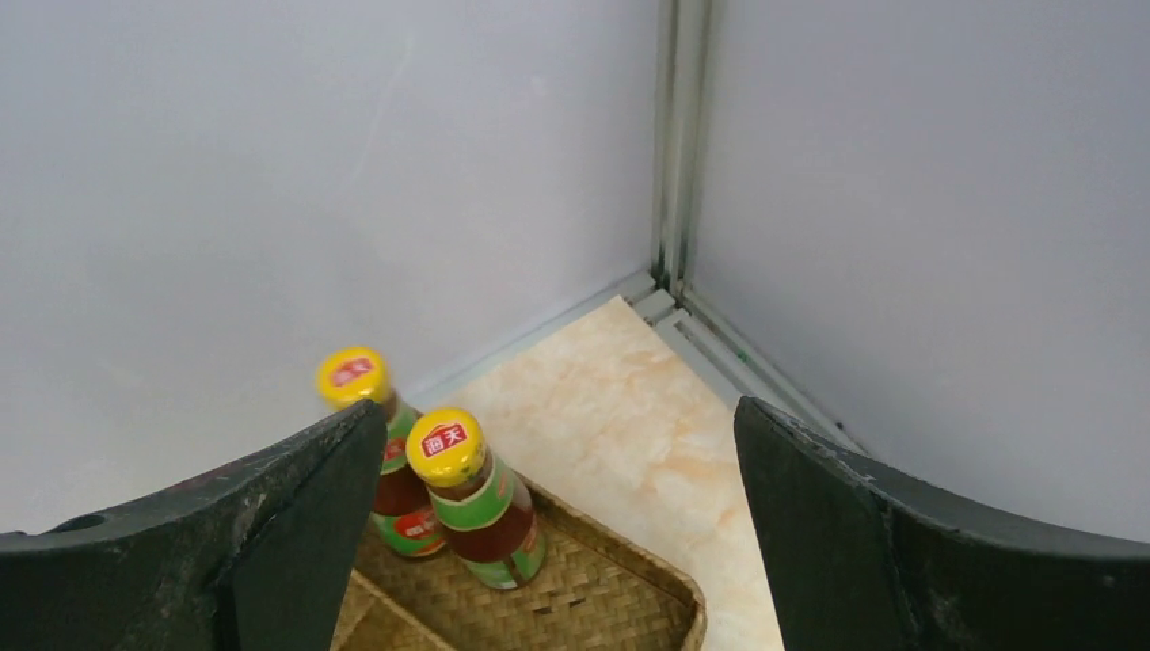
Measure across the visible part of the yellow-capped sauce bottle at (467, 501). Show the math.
Real span ≈ 4.7 cm
Endpoints: (436, 517), (519, 478)
Span in the image = √((519 - 436)² + (517 - 478)²) = 92 px
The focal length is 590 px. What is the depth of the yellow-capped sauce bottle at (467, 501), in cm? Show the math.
Depth = focal length × real span / span in the image = 590 × 4.7 / 92 = 30.1 cm
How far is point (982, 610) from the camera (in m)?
0.061
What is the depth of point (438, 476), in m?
0.249
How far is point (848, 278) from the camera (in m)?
0.396
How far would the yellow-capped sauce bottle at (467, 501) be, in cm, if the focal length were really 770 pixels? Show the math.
Depth = focal length × real span / span in the image = 770 × 4.7 / 92 = 39.3 cm
